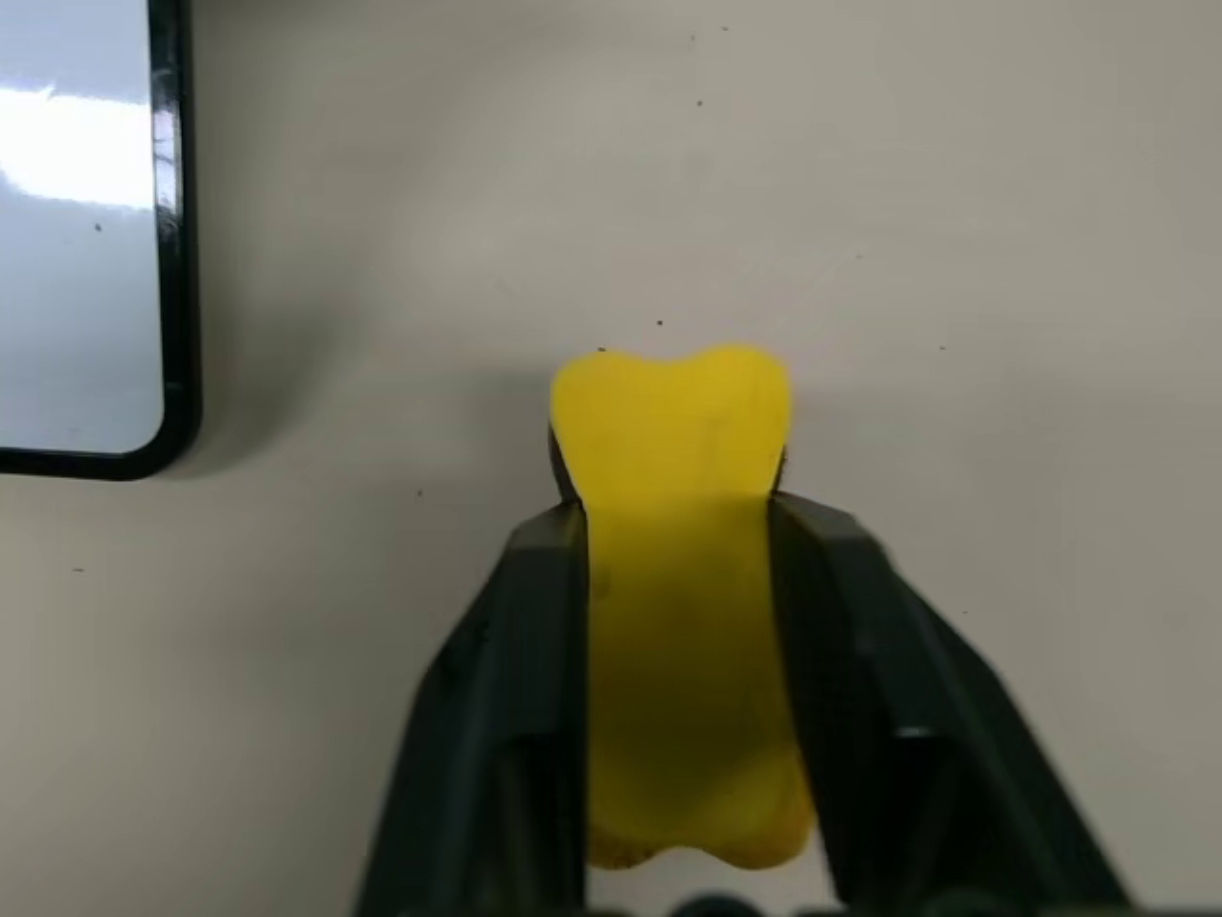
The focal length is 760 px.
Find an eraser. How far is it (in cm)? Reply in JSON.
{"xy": [676, 556], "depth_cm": 9.6}
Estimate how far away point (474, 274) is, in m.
0.135
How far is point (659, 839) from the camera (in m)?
0.088
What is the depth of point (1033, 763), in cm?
6.3
